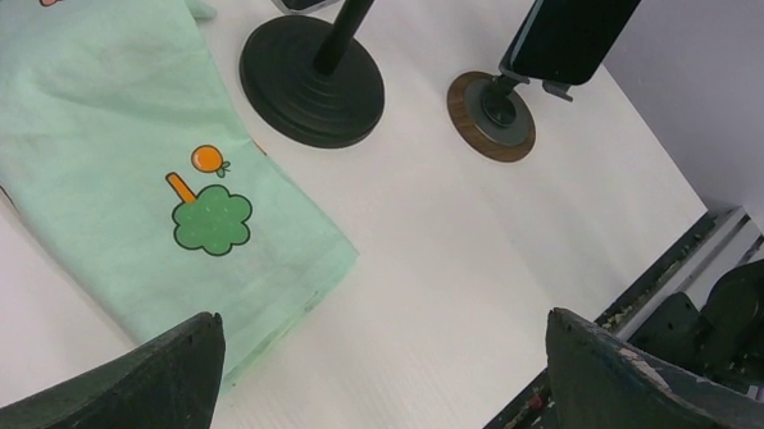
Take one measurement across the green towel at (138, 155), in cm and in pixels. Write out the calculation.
Physical span: about 13.7 cm
Opposite edges: (40, 241), (222, 84)
Apparent span = sqrt((222 - 40)^2 + (241 - 84)^2) = 240 px
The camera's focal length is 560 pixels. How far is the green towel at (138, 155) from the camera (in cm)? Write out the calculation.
Depth = focal length * physical span / apparent span = 560 * 13.7 / 240 = 32.0 cm
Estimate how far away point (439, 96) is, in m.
0.486
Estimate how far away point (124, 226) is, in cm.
31.0
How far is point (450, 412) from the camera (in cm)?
37.1
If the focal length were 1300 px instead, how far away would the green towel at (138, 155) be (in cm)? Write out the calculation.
Depth = focal length * physical span / apparent span = 1300 * 13.7 / 240 = 74.2 cm
